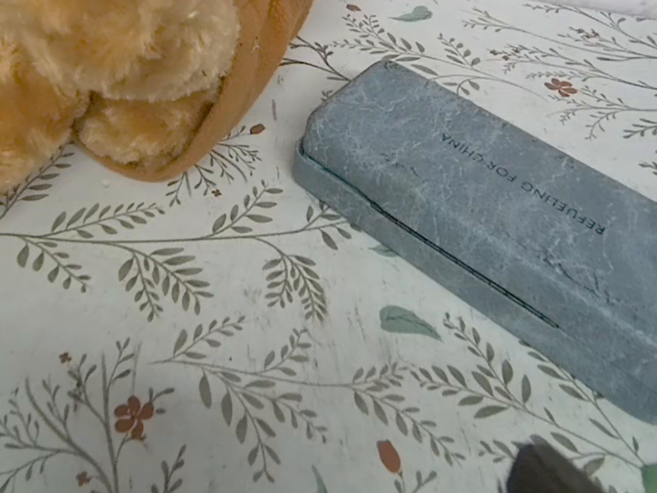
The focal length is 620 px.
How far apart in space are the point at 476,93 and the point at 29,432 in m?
0.256

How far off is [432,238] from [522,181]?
0.136 ft

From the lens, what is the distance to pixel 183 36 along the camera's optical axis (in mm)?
154

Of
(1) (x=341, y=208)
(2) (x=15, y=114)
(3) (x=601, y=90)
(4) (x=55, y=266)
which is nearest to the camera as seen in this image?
(2) (x=15, y=114)

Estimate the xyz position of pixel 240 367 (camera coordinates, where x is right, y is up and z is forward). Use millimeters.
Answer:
(-33, -39, 227)

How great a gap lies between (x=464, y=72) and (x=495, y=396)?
0.575 feet

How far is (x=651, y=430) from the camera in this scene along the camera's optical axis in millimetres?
237

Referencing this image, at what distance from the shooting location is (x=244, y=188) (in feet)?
0.901

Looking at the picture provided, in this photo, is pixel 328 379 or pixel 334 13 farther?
pixel 334 13

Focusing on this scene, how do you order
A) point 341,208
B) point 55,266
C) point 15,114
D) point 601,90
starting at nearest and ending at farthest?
point 15,114, point 55,266, point 341,208, point 601,90

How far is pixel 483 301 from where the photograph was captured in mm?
249

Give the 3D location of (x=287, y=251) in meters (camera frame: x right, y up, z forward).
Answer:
(-0.019, -0.001, 0.259)

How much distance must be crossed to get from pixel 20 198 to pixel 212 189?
0.277 feet

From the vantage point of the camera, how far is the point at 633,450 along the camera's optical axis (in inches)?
9.13

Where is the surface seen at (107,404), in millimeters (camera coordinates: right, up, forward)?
(-76, -49, 211)

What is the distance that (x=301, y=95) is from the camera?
319 mm

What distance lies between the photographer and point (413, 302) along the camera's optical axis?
0.829 ft

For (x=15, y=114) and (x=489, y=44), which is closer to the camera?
(x=15, y=114)

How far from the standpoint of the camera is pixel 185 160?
0.825 ft

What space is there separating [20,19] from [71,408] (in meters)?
0.129

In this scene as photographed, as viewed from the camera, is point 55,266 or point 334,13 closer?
point 55,266

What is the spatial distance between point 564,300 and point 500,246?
0.082ft

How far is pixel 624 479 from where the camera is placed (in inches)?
8.90
